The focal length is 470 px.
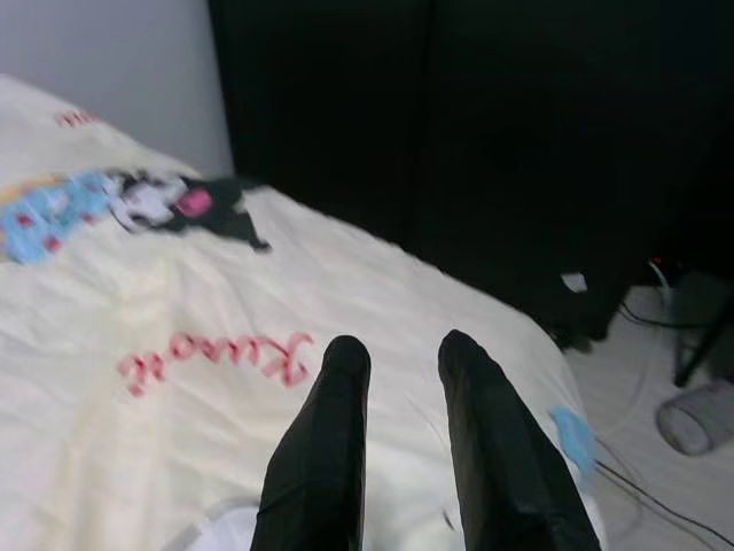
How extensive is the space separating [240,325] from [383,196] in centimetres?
66.8

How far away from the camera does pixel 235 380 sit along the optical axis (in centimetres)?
30.9

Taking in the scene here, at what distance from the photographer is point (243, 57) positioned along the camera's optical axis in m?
0.92

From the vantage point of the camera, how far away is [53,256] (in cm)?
40.3

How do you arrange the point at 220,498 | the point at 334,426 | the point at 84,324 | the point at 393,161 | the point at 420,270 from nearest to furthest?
the point at 334,426 < the point at 220,498 < the point at 84,324 < the point at 420,270 < the point at 393,161

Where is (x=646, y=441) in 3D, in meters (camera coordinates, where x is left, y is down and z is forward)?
(-0.510, 0.306, 0.872)

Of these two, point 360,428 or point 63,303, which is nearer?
point 360,428

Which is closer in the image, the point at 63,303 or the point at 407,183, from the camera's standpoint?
the point at 63,303

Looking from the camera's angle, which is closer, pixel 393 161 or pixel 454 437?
pixel 454 437

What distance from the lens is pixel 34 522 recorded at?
9.05 inches

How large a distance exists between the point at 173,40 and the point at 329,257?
2.266 ft

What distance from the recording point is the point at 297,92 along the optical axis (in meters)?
0.91

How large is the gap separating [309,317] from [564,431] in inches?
8.69

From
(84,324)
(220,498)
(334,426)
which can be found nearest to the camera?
(334,426)

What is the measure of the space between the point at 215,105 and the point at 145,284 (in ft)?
2.42

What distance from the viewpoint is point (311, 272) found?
415 mm

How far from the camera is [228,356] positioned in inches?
12.79

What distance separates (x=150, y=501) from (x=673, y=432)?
936mm

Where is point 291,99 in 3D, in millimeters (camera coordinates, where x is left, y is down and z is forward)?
(158, -350, 927)

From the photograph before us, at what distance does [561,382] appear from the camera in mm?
425

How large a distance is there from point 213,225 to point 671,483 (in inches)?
34.37

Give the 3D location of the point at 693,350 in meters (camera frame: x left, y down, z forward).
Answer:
(-0.707, 0.162, 1.031)

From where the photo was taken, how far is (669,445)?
2.856 ft
